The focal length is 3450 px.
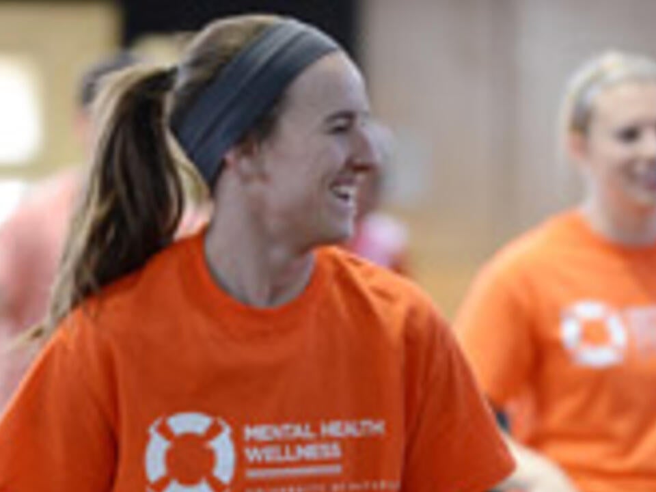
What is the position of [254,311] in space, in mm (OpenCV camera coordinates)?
(-106, 94, 4966)

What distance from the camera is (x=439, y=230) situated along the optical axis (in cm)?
2021

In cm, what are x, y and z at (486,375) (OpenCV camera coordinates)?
(35, 28, 750)

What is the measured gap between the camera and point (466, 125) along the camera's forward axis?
20071 millimetres

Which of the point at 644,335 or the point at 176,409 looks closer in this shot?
the point at 176,409

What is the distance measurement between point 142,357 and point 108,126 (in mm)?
496

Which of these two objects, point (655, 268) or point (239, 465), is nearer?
point (239, 465)

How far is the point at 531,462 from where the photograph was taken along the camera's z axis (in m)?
6.94

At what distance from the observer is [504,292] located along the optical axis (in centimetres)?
762

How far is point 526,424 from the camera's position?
305 inches

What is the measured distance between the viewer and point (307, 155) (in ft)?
15.9

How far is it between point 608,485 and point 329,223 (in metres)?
2.71

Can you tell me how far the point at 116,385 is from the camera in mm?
4847

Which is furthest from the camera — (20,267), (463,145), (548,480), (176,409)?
(463,145)

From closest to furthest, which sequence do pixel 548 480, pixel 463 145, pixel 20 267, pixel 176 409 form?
pixel 176 409, pixel 548 480, pixel 20 267, pixel 463 145

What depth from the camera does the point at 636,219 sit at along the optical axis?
7857 mm

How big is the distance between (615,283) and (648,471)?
1.59ft

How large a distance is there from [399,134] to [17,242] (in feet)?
35.2

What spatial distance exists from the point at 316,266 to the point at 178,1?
46.0 feet

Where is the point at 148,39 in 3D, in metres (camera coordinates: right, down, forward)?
(-1.01, -1.16, 19.39)

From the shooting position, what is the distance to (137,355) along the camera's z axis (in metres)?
4.86

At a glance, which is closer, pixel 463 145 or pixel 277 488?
pixel 277 488

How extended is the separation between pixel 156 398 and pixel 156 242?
1.30ft
